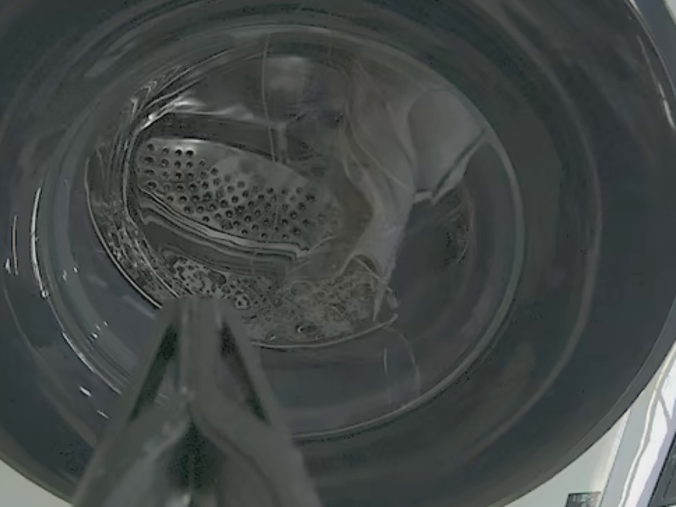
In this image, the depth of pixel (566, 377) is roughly 17.4 in.
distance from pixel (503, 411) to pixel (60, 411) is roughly 11.5 in
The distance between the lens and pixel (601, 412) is 17.8 in.
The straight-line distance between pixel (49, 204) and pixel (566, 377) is 12.9 in.
